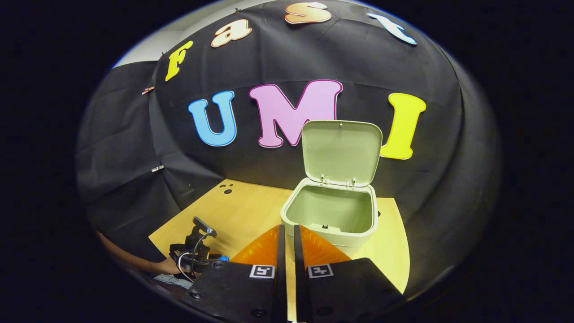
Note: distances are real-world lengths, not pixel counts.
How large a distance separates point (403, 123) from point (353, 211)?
0.401 m

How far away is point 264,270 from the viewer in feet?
0.198

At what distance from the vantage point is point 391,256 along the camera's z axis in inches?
12.18

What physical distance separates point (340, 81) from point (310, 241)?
50.2 cm

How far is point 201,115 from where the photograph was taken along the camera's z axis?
23.89 inches

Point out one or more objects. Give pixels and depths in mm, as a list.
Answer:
- bin [332, 215]: 465 mm

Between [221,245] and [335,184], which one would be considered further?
[221,245]

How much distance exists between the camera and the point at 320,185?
392mm

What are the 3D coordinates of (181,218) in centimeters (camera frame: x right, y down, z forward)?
(-55.6, 31.2, 56.4)

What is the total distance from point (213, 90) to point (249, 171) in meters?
0.532

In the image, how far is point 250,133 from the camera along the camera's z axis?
0.619 meters

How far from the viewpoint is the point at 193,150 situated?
820 mm

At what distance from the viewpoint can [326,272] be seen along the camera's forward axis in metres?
0.057

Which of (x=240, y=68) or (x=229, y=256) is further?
(x=240, y=68)

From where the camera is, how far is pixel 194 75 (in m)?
0.474

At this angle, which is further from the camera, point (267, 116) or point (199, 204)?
point (199, 204)

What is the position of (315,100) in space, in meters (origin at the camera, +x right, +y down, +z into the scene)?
(0.096, -0.258, 0.448)

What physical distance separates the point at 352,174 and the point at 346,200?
115 mm
